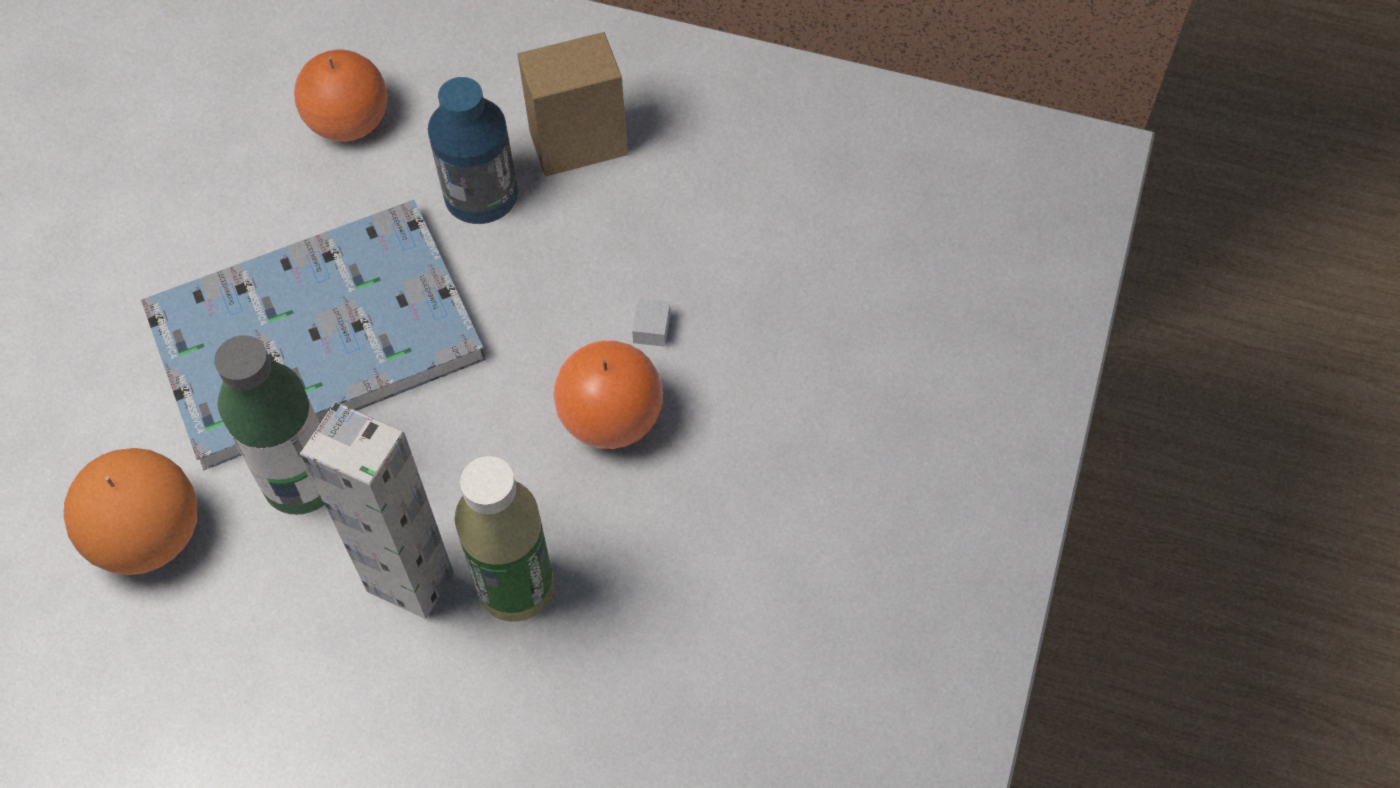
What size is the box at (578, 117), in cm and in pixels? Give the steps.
Real size ≈ 9.5 cm
Opposite edges: (560, 43), (590, 164)
Size in pixels = √((590 - 560)² + (164 - 43)²) = 125 px
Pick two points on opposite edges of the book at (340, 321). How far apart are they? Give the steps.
Real size ≈ 20.2 cm
Opposite edges: (171, 385), (451, 280)
Size in pixels = √((451 - 171)² + (385 - 280)²) = 299 px
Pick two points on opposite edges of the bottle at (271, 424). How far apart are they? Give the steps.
Real size ≈ 5.0 cm
Opposite edges: (235, 443), (311, 405)
Size in pixels = √((311 - 235)² + (443 - 405)²) = 85 px
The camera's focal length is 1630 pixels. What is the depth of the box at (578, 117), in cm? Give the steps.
Depth = focal length × real size / size in pixels = 1630 × 9.5 / 125 = 123.9 cm
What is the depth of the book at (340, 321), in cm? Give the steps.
Depth = focal length × real size / size in pixels = 1630 × 20.2 / 299 = 110.1 cm
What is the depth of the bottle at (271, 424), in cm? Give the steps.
Depth = focal length × real size / size in pixels = 1630 × 5.0 / 85 = 95.9 cm
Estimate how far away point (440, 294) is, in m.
1.13
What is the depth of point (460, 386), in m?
1.12
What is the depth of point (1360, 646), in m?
1.67
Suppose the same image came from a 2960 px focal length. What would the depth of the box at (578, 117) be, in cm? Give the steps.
Depth = focal length × real size / size in pixels = 2960 × 9.5 / 125 = 225.0 cm
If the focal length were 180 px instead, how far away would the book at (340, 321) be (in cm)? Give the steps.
Depth = focal length × real size / size in pixels = 180 × 20.2 / 299 = 12.2 cm
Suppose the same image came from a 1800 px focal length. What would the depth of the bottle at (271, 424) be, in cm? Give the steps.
Depth = focal length × real size / size in pixels = 1800 × 5.0 / 85 = 105.9 cm
